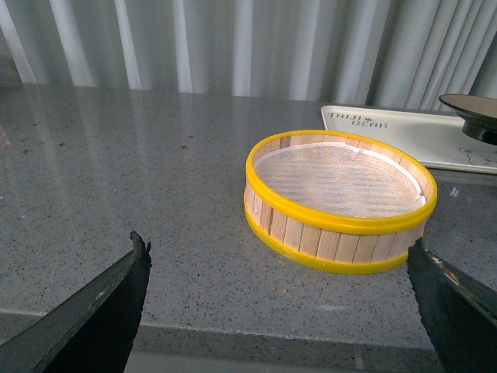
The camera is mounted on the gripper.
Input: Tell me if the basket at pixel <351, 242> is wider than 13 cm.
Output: yes
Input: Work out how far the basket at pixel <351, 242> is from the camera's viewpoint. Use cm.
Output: 28.9
